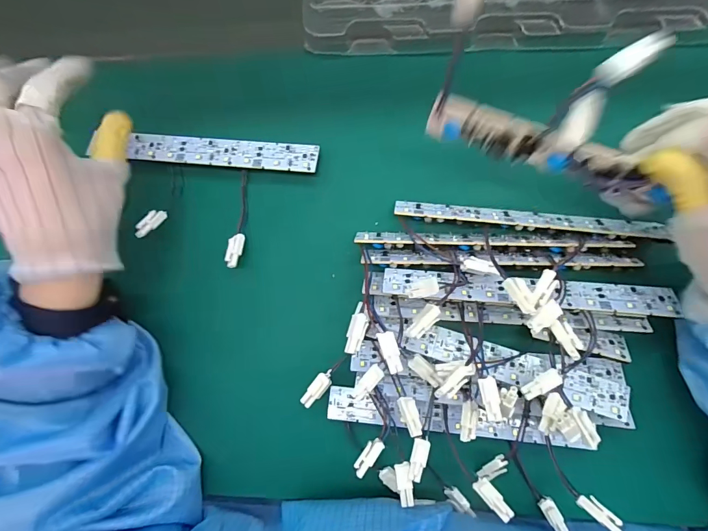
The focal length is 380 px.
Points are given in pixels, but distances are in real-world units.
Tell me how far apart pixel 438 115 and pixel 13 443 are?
0.340 m

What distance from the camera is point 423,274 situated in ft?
0.918

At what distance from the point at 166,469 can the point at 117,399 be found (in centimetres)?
6.7

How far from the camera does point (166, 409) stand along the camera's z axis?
1.033 ft

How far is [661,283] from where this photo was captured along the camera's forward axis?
26.0cm

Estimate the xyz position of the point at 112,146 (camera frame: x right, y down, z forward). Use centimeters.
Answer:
(-16.1, -8.0, 25.7)

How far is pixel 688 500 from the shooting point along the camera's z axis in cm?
27.2

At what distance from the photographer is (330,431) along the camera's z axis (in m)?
0.303

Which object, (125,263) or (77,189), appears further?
(125,263)

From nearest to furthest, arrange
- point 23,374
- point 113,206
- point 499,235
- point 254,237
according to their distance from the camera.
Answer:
point 23,374 < point 113,206 < point 499,235 < point 254,237

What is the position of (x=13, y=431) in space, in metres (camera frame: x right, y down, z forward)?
(-0.221, 0.108, 0.250)

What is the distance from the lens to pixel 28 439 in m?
0.253

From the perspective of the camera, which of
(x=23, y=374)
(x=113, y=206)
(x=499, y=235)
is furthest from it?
(x=499, y=235)

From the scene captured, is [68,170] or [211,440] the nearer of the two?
[68,170]

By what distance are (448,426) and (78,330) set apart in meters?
0.260

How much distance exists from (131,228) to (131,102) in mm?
143

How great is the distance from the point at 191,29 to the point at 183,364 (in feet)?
1.126

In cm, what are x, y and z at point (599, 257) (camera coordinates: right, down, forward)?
(17.4, -0.6, 27.2)

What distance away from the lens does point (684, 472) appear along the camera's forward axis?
27.5 cm

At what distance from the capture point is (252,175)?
1.031 feet

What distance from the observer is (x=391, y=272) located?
283 mm

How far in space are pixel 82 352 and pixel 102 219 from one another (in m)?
0.083

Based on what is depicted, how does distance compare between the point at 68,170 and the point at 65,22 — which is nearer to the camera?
the point at 68,170
